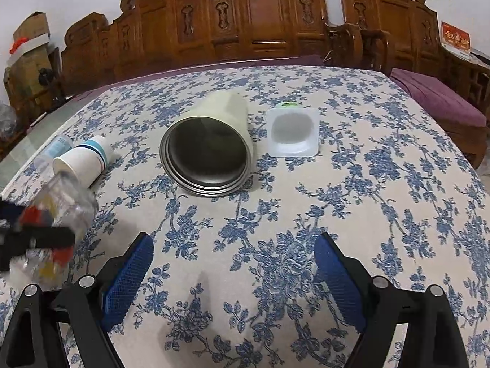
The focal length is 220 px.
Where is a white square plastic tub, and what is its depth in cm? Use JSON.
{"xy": [293, 132], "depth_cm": 25.5}
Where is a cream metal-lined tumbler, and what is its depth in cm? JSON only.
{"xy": [209, 149], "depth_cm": 24.2}
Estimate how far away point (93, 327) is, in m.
0.047
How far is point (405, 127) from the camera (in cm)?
29.0
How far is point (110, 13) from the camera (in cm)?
112.6
